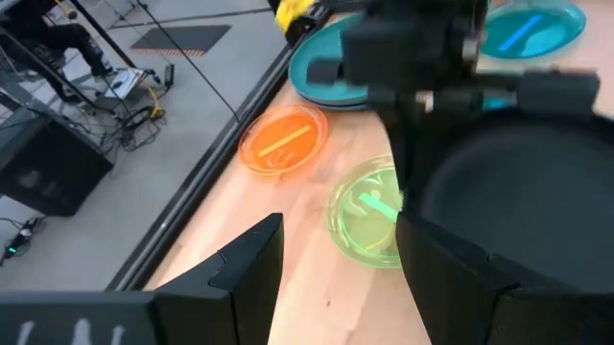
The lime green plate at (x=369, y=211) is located 29 cm from the end effector's fingertips.
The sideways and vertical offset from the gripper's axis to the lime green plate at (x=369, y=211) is 7 cm right and 12 cm down.
